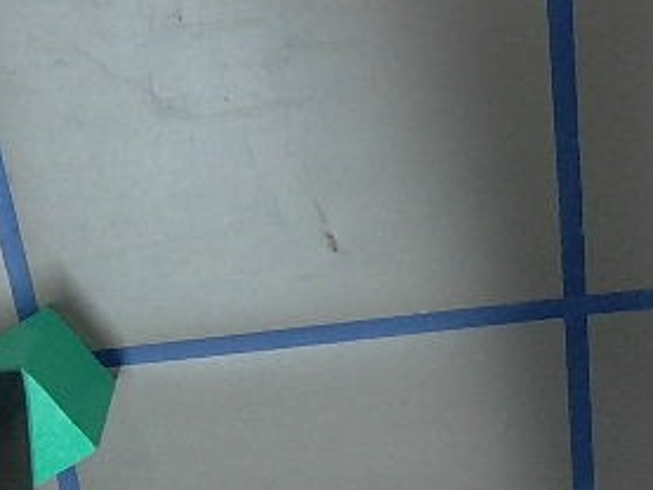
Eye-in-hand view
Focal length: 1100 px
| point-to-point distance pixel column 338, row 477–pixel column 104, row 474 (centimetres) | 11 |
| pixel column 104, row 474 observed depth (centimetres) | 53 |
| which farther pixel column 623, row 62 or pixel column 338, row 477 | pixel column 338, row 477 |
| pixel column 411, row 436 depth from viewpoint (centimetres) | 52 |
